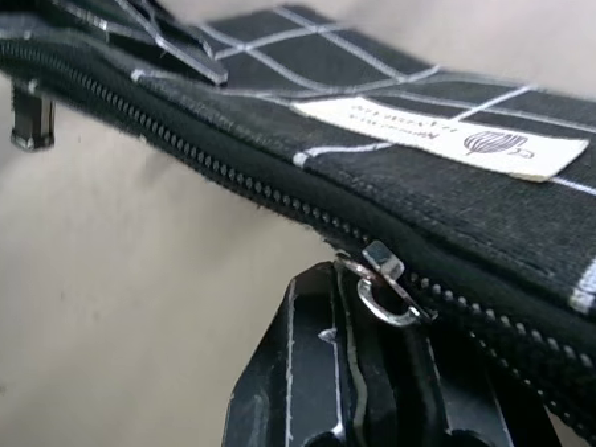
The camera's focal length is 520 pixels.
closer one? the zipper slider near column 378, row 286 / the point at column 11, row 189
It's the zipper slider near column 378, row 286.

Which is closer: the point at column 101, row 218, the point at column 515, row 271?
The point at column 515, row 271 is closer to the camera.

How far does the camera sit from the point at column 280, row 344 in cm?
Estimated at 6.7 cm.

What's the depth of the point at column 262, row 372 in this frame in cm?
Close to 6.5 cm.

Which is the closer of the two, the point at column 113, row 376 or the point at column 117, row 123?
The point at column 117, row 123 is nearer.

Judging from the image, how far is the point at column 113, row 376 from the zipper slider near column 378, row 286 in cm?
Around 15.0 cm.

